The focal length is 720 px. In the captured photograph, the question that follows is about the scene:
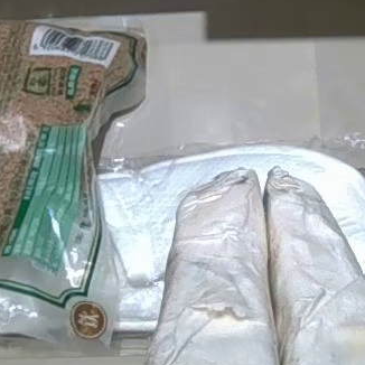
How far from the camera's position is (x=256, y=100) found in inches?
19.34

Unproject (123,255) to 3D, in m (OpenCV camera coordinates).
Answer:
(-0.035, 0.045, 0.428)

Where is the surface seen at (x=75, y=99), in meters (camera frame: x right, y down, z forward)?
(-0.065, -0.050, 0.447)

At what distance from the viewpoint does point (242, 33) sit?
0.506m

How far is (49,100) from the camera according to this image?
17.69 inches

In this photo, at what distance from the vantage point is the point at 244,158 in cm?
43.5

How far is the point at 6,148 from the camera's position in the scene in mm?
441

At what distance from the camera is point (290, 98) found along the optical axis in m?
0.490

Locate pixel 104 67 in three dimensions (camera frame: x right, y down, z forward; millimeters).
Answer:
(-49, -71, 460)

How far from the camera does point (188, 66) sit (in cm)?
50.3

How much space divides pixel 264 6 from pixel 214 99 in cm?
7.7

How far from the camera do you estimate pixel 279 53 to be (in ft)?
1.638

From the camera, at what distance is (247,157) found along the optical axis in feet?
1.424
